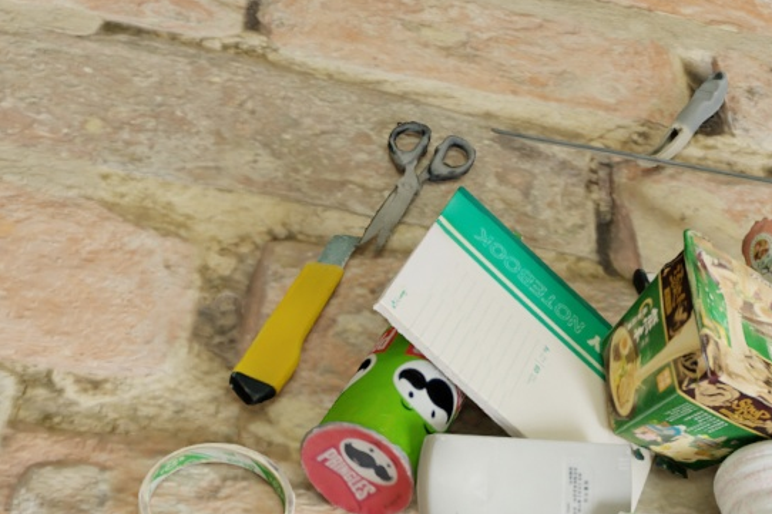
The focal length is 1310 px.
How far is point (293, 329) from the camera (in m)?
0.87
